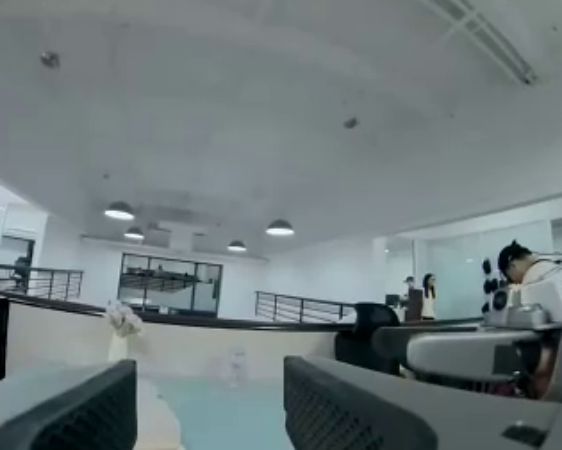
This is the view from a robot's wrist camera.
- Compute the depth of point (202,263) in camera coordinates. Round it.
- 742 cm
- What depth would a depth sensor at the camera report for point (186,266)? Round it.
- 725 cm
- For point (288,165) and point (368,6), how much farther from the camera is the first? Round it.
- 260 cm
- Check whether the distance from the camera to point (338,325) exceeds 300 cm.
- no
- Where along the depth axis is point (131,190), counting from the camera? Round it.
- 515 cm
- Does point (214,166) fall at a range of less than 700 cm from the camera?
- yes
